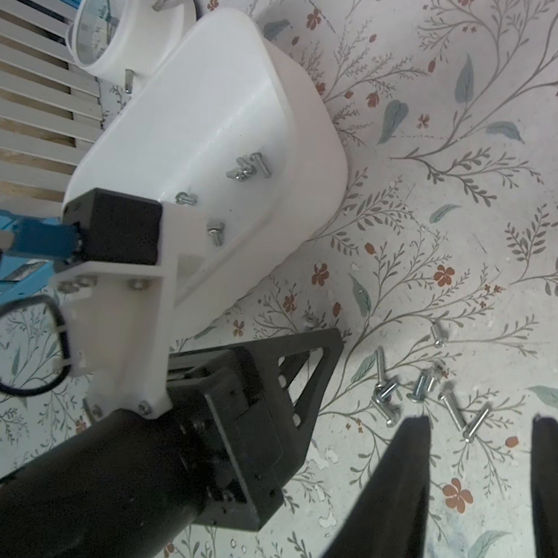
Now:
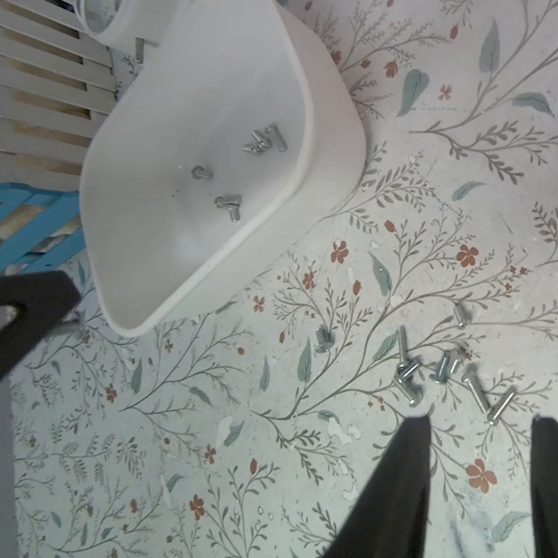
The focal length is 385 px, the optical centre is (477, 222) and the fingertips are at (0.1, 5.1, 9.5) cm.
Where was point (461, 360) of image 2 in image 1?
[438, 378]
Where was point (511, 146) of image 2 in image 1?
[485, 170]
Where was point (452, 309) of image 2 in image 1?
[429, 328]
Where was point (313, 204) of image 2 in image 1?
[295, 227]
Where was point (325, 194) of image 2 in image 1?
[308, 217]
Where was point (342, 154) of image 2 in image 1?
[324, 179]
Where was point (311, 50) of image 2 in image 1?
[296, 81]
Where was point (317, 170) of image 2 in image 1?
[299, 193]
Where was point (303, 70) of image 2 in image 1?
[286, 98]
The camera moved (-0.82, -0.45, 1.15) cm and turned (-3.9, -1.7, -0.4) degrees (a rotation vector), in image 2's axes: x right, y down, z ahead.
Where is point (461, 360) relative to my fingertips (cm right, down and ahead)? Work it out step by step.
Same point in image 1: (438, 378)
Lens distortion: small
Without the rotation = (438, 378) rotated by (3.9, 1.7, 0.4) degrees = (449, 348)
Shift in x = 449 - 461 = -12 px
Pixels from centre = 449 - 477 = -28 px
Depth = (focal length * move right - pixels from centre * move ahead) / shift = (385 * (-0.82) - (-28) * 1.15) / (-12) = (-315.7 - (-32.2)) / (-12) = -283.5 / (-12) = 23.6 cm
Right of the camera ≈ -1.0 cm
Down from the camera ≈ 7.9 cm
Offset = (right, down, depth) - fingertips = (-1.0, 7.9, 23.6) - (0.1, 5.1, 9.5) = (-1.1, 2.8, 14.1) cm
Between the fingers? no
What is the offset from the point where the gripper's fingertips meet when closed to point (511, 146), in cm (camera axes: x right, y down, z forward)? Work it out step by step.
Same point in image 1: (485, 170)
Lens distortion: small
Without the rotation = (485, 170) rotated by (3.9, 1.7, 0.4) degrees = (497, 143)
Shift in x = 497 - 511 = -14 px
Pixels from centre = 497 - 477 = 20 px
Depth = (focal length * move right - pixels from centre * move ahead) / shift = (385 * (-0.82) - 20 * 1.15) / (-14) = (-315.7 - 23) / (-14) = -338.7 / (-14) = 24.2 cm
Right of the camera ≈ 2.1 cm
Down from the camera ≈ -4.5 cm
Offset = (right, down, depth) - fingertips = (2.1, -4.5, 24.2) - (0.1, 5.1, 9.5) = (2.0, -9.6, 14.7) cm
Between the fingers? no
